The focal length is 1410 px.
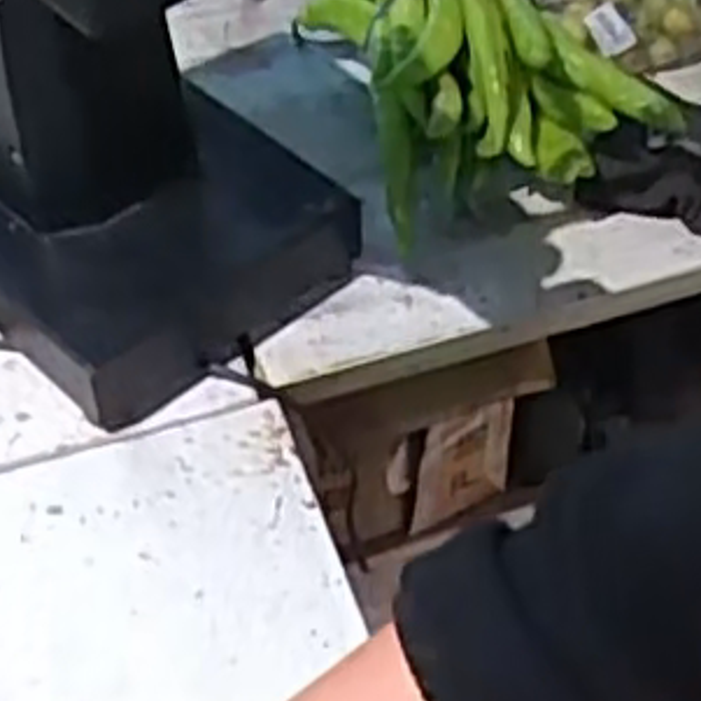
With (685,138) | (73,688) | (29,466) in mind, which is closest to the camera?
(73,688)

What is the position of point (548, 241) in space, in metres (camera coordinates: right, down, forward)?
(0.134, -0.074, 0.941)

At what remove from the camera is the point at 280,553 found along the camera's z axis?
79.5 centimetres

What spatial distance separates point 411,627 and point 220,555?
34.7 centimetres

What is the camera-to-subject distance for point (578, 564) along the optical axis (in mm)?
429

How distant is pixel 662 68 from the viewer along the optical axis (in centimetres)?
102.4

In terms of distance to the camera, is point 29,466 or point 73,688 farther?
point 29,466

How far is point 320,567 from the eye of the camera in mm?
785

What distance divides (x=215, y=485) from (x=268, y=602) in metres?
0.083

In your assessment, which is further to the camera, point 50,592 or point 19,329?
point 19,329

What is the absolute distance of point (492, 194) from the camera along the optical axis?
95.9 cm

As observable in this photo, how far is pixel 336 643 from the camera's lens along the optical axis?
761 millimetres

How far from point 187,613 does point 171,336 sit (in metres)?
0.177

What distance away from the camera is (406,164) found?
3.127 ft

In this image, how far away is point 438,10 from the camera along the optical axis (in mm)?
952

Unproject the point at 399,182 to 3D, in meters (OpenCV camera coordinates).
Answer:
(0.033, -0.114, 0.949)

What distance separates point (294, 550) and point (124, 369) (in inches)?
6.03

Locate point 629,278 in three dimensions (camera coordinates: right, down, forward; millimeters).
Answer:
(184, -48, 917)

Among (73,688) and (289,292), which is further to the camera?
(289,292)

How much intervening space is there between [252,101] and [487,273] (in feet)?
0.878

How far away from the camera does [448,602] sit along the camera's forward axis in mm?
463

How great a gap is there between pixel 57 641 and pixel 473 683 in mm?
383

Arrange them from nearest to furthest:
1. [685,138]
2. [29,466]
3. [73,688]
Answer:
[73,688]
[29,466]
[685,138]
